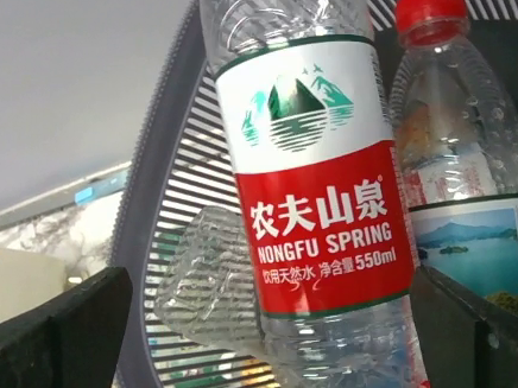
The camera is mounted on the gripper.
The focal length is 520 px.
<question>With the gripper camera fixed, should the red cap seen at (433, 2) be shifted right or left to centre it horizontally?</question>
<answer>left</answer>
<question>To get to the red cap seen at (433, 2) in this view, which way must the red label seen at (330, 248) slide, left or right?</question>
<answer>right</answer>
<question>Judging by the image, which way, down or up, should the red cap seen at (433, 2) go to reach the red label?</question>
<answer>down</answer>
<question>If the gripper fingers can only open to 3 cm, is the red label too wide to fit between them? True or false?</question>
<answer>true</answer>
